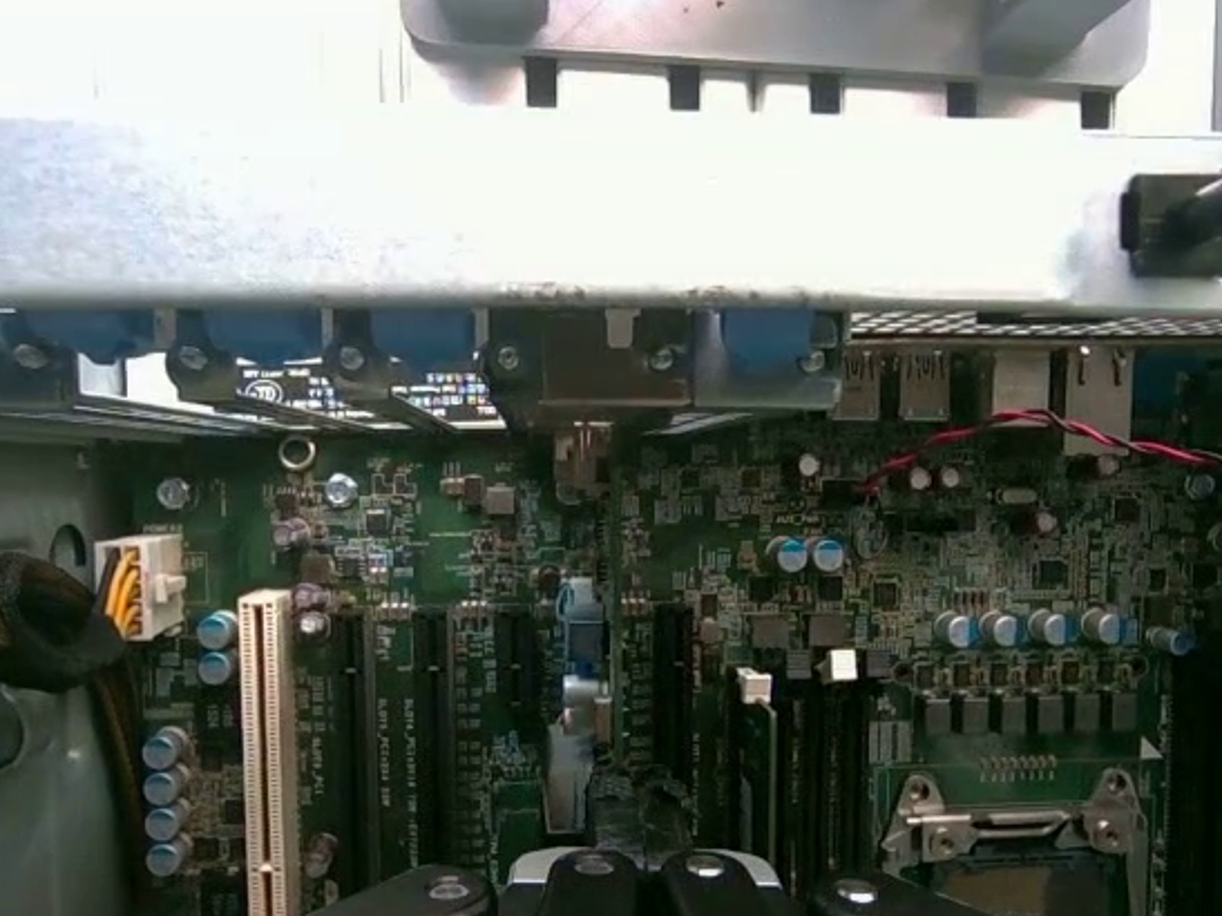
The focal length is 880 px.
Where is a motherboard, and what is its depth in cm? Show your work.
Location: (867, 653)
Edges: (173, 635), (1180, 669)
Size in the image = √((1180 - 173)² + (669 - 635)²) = 1008 px
Real size ≈ 26.9 cm
Distance = focal length · real size / size in the image = 880 · 26.9 / 1008 = 23.5 cm
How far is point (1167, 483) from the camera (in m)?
0.24
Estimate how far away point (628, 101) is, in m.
0.24
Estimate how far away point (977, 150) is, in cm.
7.7
